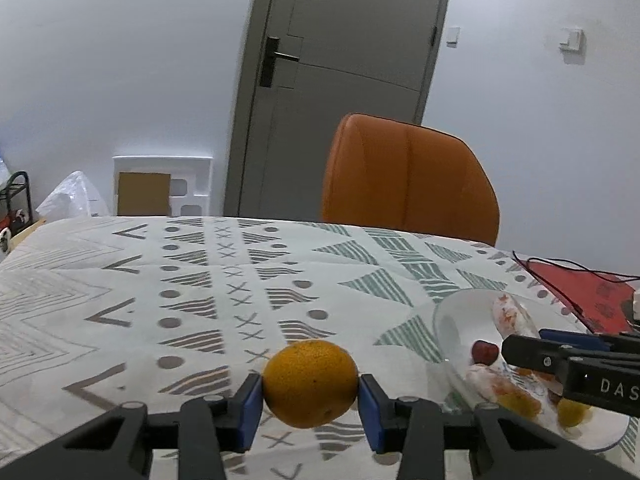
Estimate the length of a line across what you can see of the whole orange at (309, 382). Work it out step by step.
Actual size: about 3.5 cm
Edge pixels: (306, 340), (314, 426)
Apparent size = sqrt((314 - 306)^2 + (426 - 340)^2) = 86 px
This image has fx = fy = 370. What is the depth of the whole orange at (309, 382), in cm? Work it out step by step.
Depth = focal length * actual size / apparent size = 370 * 3.5 / 86 = 15.1 cm
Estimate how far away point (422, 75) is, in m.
1.50
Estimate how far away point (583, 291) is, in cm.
53.2
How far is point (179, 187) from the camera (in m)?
1.53
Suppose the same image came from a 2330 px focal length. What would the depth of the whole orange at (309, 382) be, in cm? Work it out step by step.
Depth = focal length * actual size / apparent size = 2330 * 3.5 / 86 = 94.8 cm
